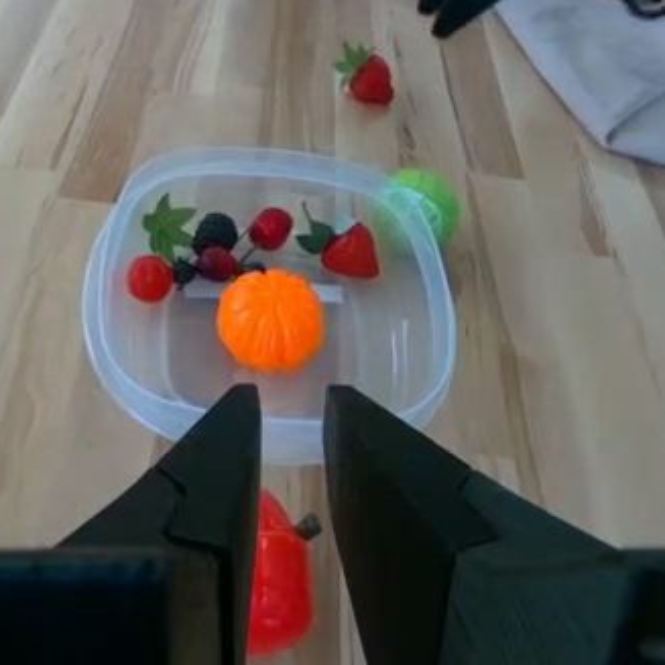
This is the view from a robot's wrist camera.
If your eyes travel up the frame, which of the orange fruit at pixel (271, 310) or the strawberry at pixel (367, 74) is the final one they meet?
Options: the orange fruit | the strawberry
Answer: the strawberry
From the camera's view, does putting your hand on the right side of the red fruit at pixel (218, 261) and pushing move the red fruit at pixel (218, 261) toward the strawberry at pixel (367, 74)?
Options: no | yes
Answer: no
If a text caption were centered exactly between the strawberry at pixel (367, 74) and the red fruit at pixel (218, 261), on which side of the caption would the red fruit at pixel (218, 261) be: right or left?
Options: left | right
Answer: left
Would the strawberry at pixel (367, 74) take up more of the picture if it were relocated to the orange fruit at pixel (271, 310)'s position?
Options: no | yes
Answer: yes
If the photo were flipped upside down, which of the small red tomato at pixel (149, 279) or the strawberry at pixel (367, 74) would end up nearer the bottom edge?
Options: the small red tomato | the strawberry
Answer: the strawberry
